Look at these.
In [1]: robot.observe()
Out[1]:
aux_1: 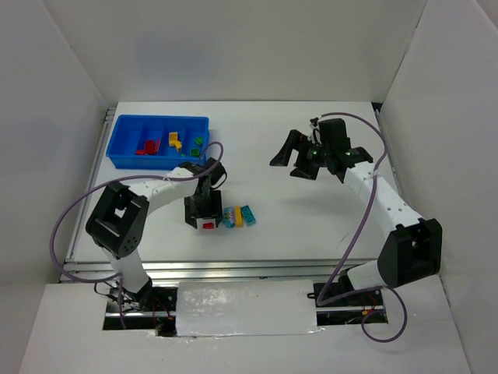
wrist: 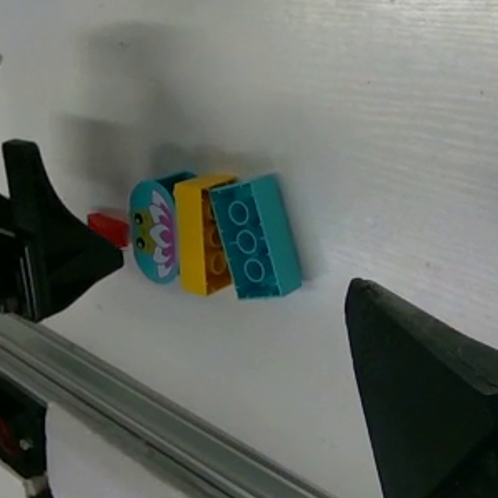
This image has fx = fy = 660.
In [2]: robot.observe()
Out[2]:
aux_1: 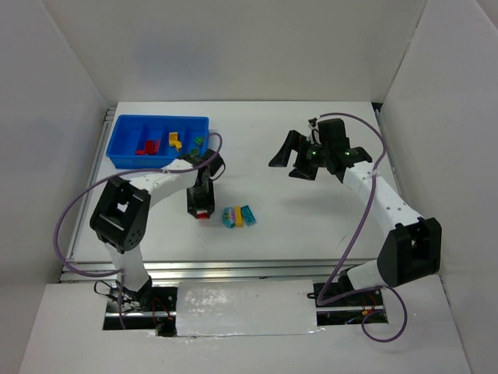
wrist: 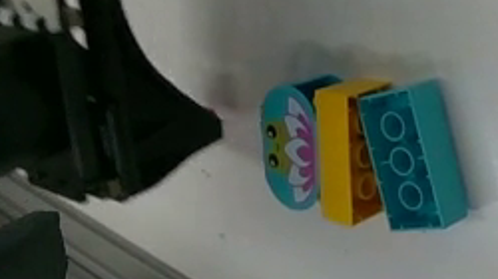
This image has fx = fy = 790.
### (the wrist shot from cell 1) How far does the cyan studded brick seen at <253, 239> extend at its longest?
6.3 cm

